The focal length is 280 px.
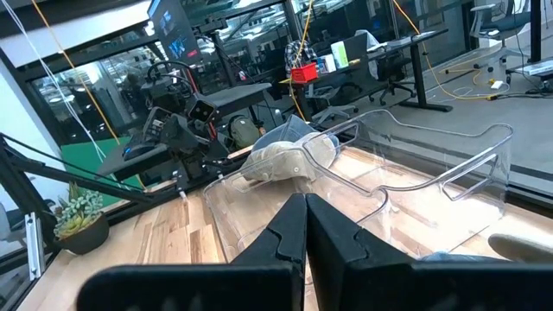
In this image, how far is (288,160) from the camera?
0.53 metres

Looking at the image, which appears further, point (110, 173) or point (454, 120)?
point (454, 120)

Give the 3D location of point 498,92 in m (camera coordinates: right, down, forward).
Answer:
(2.124, -0.621, 2.687)

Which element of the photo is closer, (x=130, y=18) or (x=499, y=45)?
(x=130, y=18)

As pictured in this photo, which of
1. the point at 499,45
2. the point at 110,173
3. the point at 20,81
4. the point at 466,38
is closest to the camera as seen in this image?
the point at 110,173

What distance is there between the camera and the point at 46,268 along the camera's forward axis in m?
0.60

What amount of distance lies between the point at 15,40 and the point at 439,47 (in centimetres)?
523.4

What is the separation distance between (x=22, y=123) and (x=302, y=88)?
2992mm

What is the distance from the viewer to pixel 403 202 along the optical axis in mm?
415

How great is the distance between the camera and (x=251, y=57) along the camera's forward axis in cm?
356.3

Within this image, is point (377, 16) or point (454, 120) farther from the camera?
point (377, 16)

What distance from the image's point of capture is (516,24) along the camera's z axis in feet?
10.34

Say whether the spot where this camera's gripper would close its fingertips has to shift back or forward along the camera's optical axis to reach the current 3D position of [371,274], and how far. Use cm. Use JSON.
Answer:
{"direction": "back", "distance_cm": 5.9}

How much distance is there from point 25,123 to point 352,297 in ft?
13.29

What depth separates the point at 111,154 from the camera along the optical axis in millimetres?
1294

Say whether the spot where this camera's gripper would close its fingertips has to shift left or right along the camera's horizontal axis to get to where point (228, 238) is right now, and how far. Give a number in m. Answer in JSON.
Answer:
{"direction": "left", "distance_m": 0.098}

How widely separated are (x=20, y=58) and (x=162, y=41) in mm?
2789

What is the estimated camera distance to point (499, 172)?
362mm

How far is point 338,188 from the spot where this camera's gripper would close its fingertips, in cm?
42.3

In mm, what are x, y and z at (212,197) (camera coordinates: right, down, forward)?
(-161, 99, 668)

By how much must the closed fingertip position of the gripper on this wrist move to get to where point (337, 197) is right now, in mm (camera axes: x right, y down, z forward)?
(91, 54, 382)

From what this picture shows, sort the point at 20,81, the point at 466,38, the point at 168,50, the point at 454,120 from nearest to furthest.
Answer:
the point at 168,50 → the point at 454,120 → the point at 20,81 → the point at 466,38

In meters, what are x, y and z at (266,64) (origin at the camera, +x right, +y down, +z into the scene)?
(-0.165, -1.184, 3.613)

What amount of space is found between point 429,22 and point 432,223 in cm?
447.7

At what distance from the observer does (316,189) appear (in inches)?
21.37

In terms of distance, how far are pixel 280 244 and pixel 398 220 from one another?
0.36 m

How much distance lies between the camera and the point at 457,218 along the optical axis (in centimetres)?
35.1
